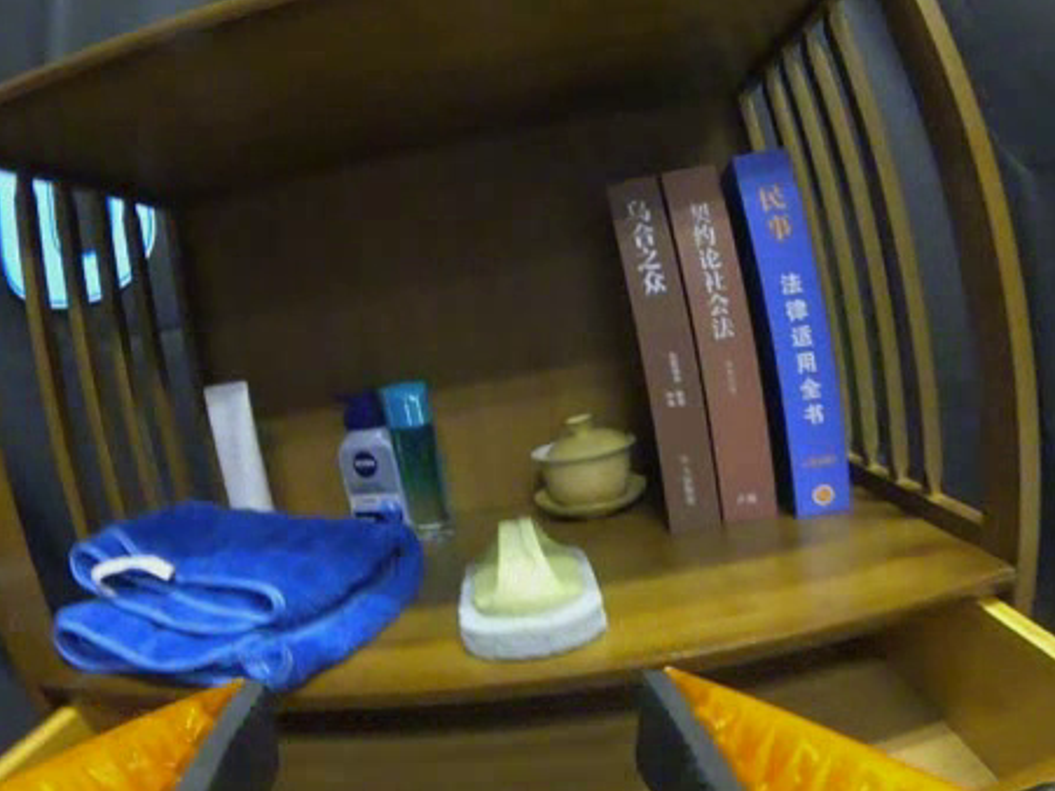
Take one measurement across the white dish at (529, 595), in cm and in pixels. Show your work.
True size ≈ 7.0 cm
Edge pixels: (458, 600), (594, 577)
Size in pixels = √((594 − 458)² + (600 − 577)²) = 138 px
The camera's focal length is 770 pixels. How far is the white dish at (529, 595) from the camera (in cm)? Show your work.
Depth = focal length × true size / size in pixels = 770 × 7.0 / 138 = 39.1 cm
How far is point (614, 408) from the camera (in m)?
0.644
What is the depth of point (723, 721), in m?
0.115
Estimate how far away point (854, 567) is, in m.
0.362
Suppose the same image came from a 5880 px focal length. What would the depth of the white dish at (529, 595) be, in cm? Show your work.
Depth = focal length × true size / size in pixels = 5880 × 7.0 / 138 = 298.3 cm
